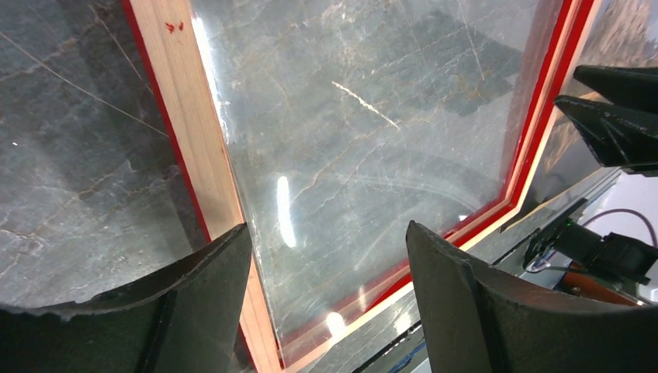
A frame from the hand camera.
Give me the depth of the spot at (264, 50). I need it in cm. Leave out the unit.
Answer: 14.5
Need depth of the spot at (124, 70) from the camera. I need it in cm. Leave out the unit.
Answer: 11.8
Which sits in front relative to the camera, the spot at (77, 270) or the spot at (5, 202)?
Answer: spot at (5, 202)
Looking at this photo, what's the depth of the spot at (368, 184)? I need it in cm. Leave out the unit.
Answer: 23.3
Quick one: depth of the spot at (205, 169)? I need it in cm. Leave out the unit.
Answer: 14.8
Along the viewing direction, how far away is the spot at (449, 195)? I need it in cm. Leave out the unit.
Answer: 31.3
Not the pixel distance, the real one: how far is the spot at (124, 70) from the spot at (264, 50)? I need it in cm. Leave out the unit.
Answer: 5.5
